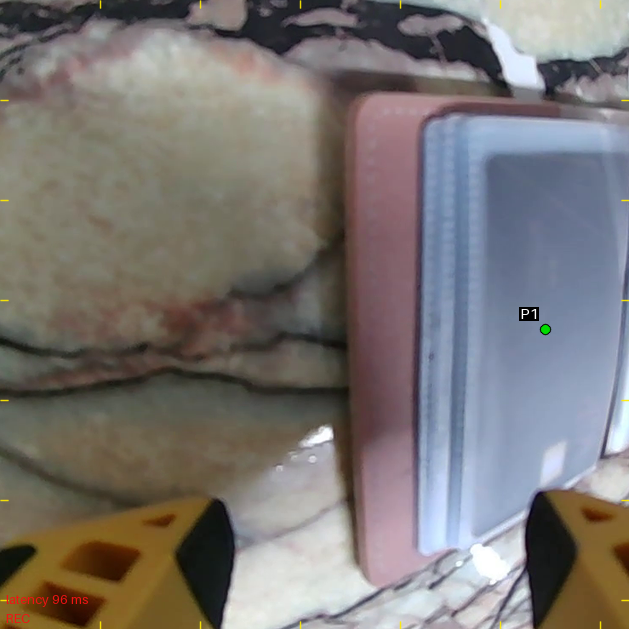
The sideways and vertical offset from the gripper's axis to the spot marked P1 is 0.04 meters to the right and 0.01 meters up.
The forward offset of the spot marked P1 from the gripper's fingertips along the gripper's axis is 0.04 meters.
